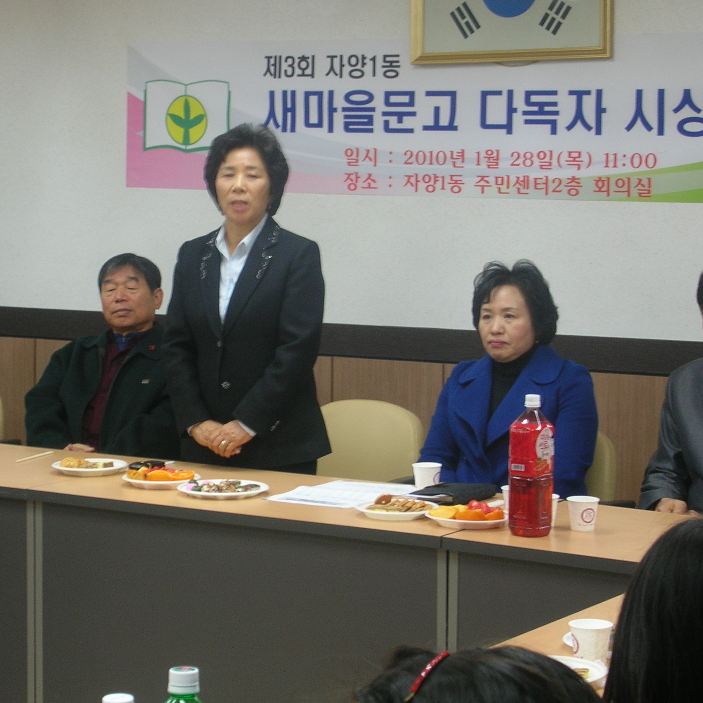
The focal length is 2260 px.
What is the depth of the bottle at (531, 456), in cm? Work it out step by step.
Edge pixels: (532, 394), (530, 536)
Real size ≈ 30.9 cm
Apparent size = √((532 - 530)² + (536 - 394)²) = 142 px
Depth = focal length · real size / apparent size = 2260 · 30.9 / 142 = 491.8 cm
